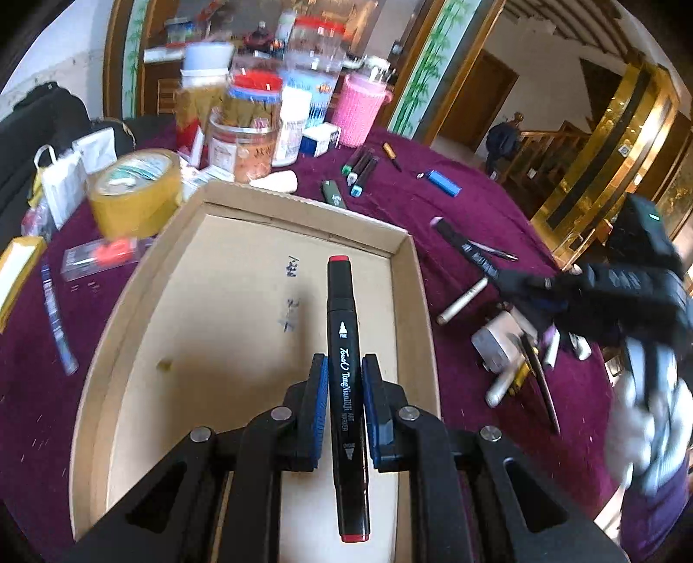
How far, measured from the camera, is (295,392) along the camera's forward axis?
91 millimetres

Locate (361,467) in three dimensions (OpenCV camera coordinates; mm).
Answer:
(6, 70, 89)

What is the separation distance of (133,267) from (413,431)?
0.246 m

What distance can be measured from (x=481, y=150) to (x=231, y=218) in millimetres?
5230

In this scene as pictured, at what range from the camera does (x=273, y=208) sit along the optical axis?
0.230 metres

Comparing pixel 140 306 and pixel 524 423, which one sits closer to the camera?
pixel 140 306

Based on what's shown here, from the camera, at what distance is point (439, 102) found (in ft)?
3.343

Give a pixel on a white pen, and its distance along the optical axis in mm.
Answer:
[461, 299], 278 mm

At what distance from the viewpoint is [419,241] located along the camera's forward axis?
1.069ft

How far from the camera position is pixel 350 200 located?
0.334 meters

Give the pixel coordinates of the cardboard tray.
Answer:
(416,277)

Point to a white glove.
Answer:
(641, 416)

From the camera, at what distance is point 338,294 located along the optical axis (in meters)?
0.137

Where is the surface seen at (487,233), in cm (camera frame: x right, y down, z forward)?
(26.0, -10.6, 42.9)

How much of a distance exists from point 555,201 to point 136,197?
2596 mm

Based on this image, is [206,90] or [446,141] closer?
[206,90]

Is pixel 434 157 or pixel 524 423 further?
pixel 434 157

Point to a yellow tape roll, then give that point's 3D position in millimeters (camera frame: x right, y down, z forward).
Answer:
(134,191), at (-185, -88, 167)

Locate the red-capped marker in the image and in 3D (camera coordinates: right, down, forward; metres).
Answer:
(344, 368), at (0.000, 0.033, 0.111)

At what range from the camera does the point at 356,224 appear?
9.45 inches

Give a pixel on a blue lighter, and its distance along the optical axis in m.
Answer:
(444, 182), 0.470 m

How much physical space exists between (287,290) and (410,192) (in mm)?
302

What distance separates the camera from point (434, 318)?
25.5 cm
